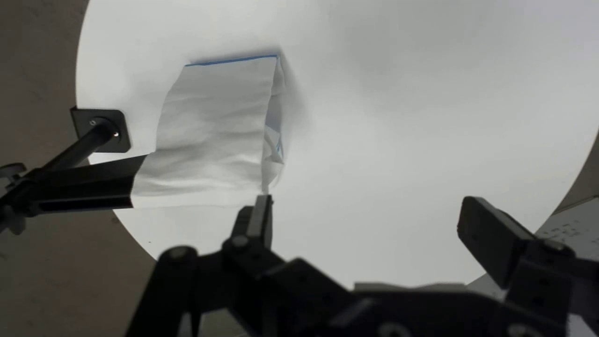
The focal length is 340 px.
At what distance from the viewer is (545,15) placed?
49.1 cm

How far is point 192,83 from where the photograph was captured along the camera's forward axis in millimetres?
469

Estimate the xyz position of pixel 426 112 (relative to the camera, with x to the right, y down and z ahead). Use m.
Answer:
(0.206, -0.093, 0.561)

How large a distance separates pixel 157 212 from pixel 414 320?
662mm

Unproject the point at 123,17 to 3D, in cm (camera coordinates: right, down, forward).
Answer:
(-26.1, -22.5, 50.7)

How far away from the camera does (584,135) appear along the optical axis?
0.571 meters

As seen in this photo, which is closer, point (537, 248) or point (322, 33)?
point (537, 248)

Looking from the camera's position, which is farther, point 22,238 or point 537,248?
point 22,238

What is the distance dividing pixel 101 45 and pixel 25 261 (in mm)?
1608

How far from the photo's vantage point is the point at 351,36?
510 millimetres

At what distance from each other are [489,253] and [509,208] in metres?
0.603

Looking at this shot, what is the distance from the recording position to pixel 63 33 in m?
1.189

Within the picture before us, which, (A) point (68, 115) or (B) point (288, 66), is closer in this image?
(B) point (288, 66)

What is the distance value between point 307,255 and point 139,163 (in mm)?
409

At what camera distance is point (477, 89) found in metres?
0.541

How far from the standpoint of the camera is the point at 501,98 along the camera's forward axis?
54.7 cm

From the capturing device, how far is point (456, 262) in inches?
28.41

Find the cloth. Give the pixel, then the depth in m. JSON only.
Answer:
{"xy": [211, 136], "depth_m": 0.378}

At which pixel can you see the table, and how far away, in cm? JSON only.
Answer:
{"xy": [397, 117], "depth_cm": 56.7}
